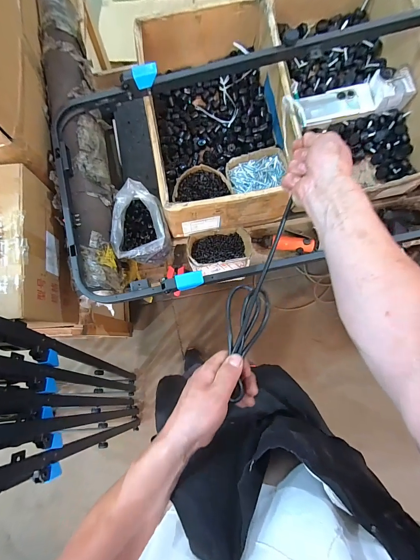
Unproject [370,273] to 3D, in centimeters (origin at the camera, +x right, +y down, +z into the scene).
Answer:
(18.1, -0.2, 34.5)

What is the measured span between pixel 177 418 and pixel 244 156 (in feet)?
2.344

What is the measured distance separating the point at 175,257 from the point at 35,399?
20.61 inches

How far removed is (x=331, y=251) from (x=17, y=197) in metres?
0.611

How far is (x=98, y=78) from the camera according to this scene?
797 mm

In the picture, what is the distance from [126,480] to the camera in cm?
31.6

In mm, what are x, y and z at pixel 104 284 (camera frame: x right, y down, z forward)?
(-252, 17, 623)

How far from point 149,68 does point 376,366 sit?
2.361 feet

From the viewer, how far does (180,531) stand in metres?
0.252

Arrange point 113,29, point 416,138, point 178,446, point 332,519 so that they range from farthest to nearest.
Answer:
point 113,29 → point 416,138 → point 178,446 → point 332,519

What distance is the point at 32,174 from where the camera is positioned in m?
0.624

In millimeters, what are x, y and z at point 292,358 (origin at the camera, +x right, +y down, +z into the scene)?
(422, 431, 1475)

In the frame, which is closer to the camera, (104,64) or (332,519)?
(332,519)

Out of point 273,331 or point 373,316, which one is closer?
point 373,316

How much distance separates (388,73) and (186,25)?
53.3 centimetres

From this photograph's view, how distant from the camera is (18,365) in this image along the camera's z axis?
0.515 m

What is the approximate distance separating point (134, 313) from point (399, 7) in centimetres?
136.0

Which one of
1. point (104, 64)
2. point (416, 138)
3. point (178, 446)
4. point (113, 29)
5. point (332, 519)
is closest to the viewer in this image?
point (332, 519)

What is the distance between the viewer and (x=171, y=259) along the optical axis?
856mm

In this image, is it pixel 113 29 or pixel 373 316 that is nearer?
pixel 373 316

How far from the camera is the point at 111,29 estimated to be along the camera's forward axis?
1799 mm

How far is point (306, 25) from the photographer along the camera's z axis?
3.081ft

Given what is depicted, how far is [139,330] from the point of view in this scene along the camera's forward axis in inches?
56.21
